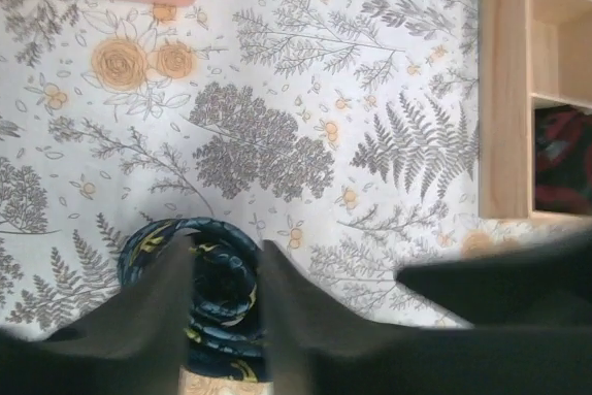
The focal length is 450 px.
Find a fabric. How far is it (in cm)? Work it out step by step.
Pixel: (573, 169)
Edges: (573, 108), (573, 214)
Size in the image = 214 − 108 = 106 px
Actual size ≈ 9.7 cm
Distance = focal length × actual size ÷ size in the image = 450 × 9.7 ÷ 106 = 41.2 cm
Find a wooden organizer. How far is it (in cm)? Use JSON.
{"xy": [573, 9], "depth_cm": 45.5}
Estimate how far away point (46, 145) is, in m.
0.300
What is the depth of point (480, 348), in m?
0.033
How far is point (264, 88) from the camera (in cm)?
35.9
